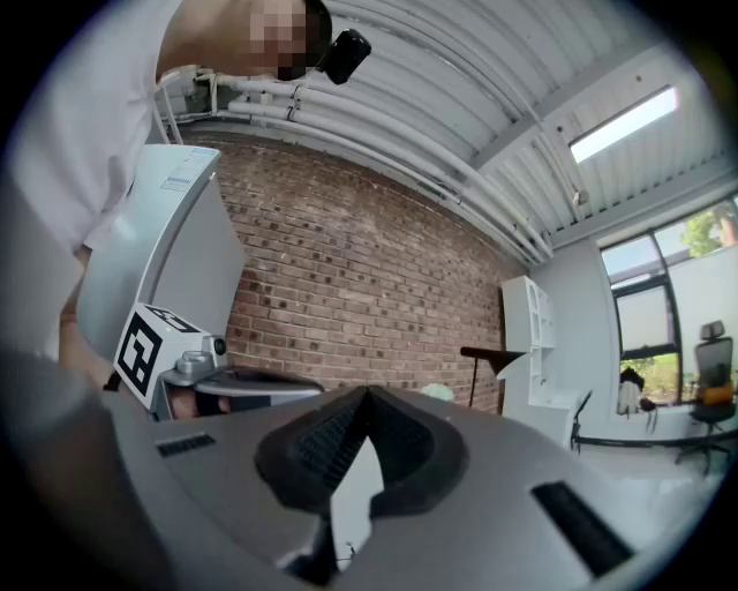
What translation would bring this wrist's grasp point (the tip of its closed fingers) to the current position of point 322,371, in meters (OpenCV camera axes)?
(-0.232, 0.318, 0.702)

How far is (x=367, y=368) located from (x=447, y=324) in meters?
0.68

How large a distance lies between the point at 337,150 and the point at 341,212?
66.3 cm

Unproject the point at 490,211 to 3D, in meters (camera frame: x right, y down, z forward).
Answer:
(1.186, -0.835, 1.432)

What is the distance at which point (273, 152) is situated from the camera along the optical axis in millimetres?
961

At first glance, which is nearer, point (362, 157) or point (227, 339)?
point (227, 339)

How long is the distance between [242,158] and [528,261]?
12.105 feet

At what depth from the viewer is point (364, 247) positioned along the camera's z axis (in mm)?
1064

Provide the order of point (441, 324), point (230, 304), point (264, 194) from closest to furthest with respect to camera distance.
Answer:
point (230, 304) < point (264, 194) < point (441, 324)

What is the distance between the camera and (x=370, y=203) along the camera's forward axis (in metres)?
1.17

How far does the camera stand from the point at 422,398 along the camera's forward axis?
8.5 centimetres

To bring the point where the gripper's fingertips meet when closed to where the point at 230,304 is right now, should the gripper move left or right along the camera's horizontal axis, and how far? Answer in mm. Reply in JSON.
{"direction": "left", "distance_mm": 592}

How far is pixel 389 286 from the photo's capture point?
1.07 metres

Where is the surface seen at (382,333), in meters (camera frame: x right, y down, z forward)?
(0.066, 0.210, 0.981)

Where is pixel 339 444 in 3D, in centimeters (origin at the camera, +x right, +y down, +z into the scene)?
(-1.6, 7.6, 7.3)

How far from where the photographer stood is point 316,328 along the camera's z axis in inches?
33.29

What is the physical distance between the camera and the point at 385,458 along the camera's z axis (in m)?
0.08

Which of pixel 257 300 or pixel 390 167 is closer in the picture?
pixel 257 300

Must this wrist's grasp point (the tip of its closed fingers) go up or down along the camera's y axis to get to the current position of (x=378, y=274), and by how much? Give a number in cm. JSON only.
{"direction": "up", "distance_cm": 18.7}

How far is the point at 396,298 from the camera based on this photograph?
106.9 centimetres

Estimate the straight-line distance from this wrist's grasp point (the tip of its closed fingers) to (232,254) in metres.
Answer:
0.71

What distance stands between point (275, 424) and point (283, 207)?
1141mm

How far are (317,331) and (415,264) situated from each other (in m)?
0.79

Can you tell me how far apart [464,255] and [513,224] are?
37.03 inches

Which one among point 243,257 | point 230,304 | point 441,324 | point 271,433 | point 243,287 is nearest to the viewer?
point 271,433

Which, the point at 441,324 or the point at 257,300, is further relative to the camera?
the point at 441,324

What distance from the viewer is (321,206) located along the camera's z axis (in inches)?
39.77
